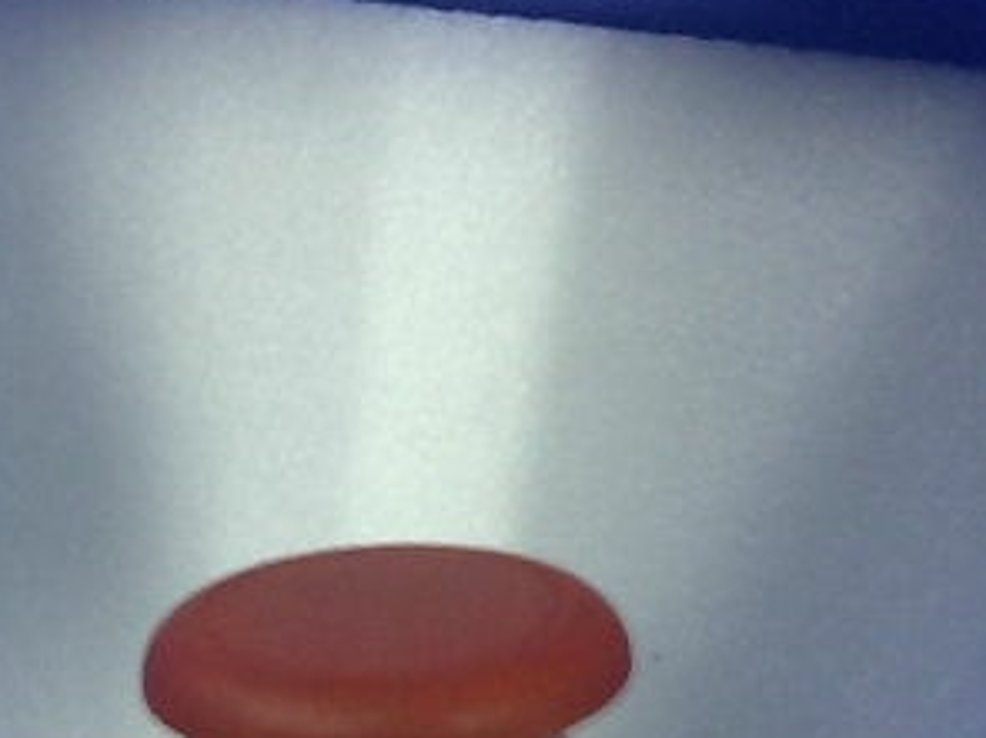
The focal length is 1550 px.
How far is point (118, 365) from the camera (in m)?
0.213
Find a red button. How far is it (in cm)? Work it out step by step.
Location: (402, 662)
Edges: (145, 666), (630, 666)
Size in the image = 630 - 145 = 485 px
Real size ~ 4.2 cm
Distance from the camera = focal length * real size / size in the image = 1550 * 4.2 / 485 = 13.4 cm
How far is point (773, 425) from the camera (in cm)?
21.0
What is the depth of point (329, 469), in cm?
21.5
